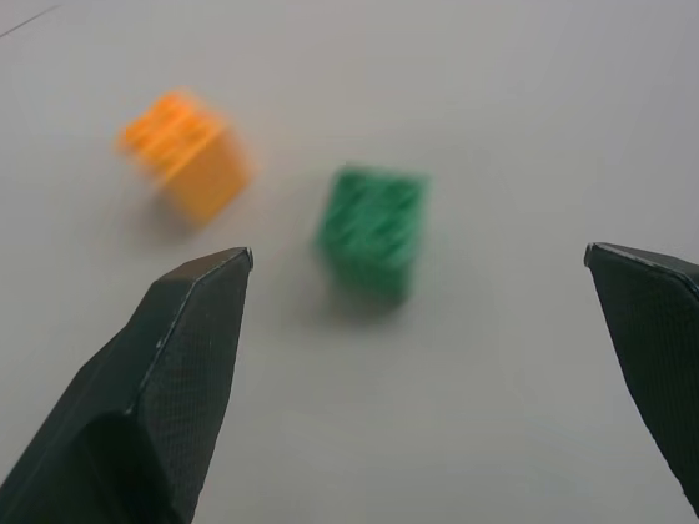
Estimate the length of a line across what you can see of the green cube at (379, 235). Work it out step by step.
Actual size ≈ 3.3 cm
Endpoints: (320, 223), (418, 244)
Size in pixels = sqrt((418 - 320)^2 + (244 - 223)^2) = 100 px
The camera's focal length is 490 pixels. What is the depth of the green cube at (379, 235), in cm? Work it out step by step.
Depth = focal length * actual size / size in pixels = 490 * 3.3 / 100 = 16.2 cm
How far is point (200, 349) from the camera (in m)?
0.07
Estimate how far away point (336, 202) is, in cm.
16.5
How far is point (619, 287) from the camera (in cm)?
8.9
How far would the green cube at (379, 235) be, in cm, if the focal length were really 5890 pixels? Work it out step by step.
Depth = focal length * actual size / size in pixels = 5890 * 3.3 / 100 = 194.4 cm
